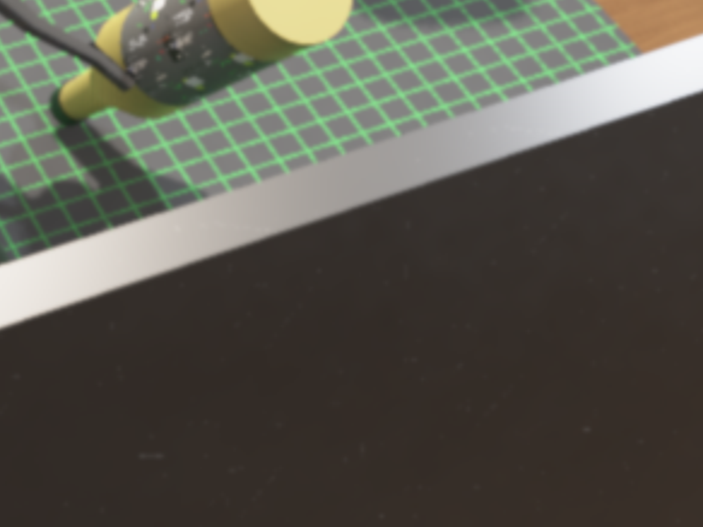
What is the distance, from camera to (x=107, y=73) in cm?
116.2

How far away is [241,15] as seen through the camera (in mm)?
1065

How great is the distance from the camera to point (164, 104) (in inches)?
46.67

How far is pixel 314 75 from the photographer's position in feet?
4.57

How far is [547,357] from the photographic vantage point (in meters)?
0.68

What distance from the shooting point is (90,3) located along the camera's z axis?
1.41 meters

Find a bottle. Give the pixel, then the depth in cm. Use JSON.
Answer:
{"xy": [217, 25], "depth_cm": 108.5}
